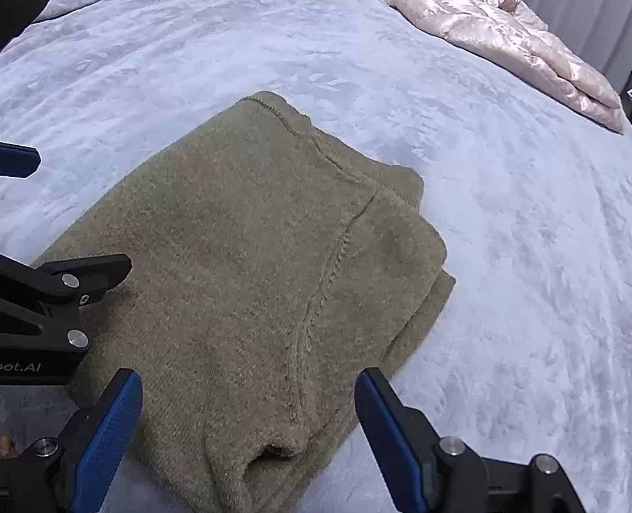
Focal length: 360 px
Please verify whether the lens is less than 8 in from point (159, 325). yes
What distance separates point (148, 37) from point (118, 489)? Answer in inches. 20.1
Find the distance between point (118, 489) and the camera. Answer in inches. 5.2
Point (148, 37) and point (54, 328): which is further from the camera? point (148, 37)
Please report the distance between the lens and point (353, 328). Answer in inches. 6.8
How far into the scene is point (260, 474), counting from the camera? Answer in inches. 5.0
What depth does the camera see point (238, 318) at? Answer in inches. 6.2
